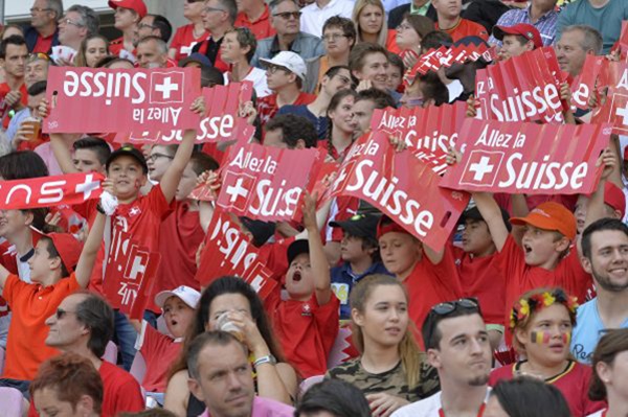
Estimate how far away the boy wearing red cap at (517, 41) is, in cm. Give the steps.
Opposite edges: (498, 52), (542, 41)
Physical size ≈ 32.6 cm
Size in the image = √((542 − 498)² + (52 − 41)²) = 45 px
Focal length ≈ 3170 px
Depth = focal length × physical size ÷ size in the image = 3170 × 32.6 ÷ 45 = 2296.5 cm
